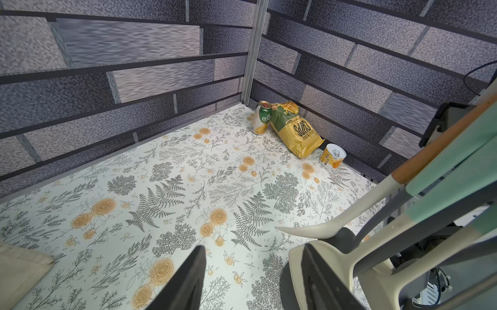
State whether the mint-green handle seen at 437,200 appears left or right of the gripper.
right
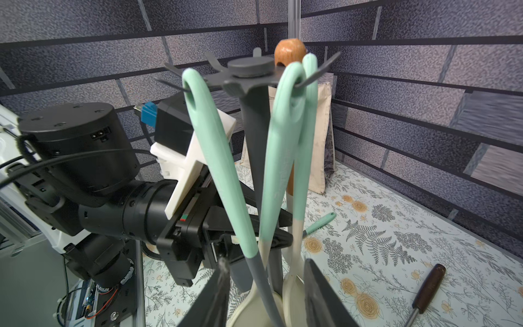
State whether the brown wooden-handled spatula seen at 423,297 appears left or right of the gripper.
right
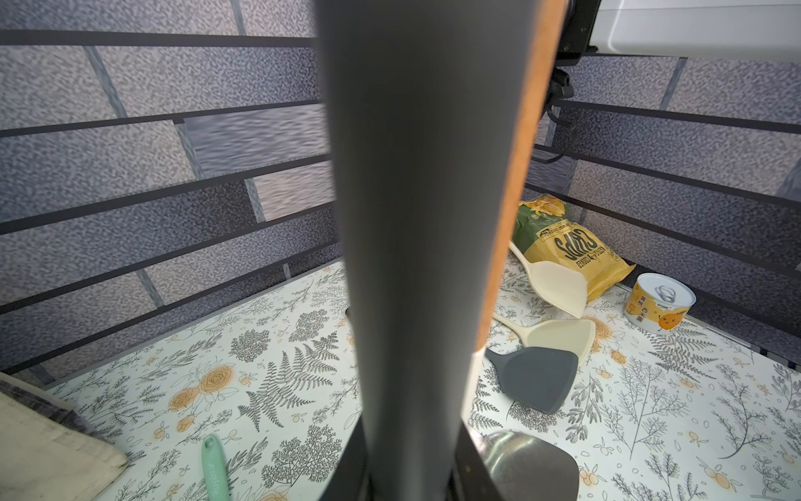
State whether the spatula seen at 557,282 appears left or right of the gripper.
right
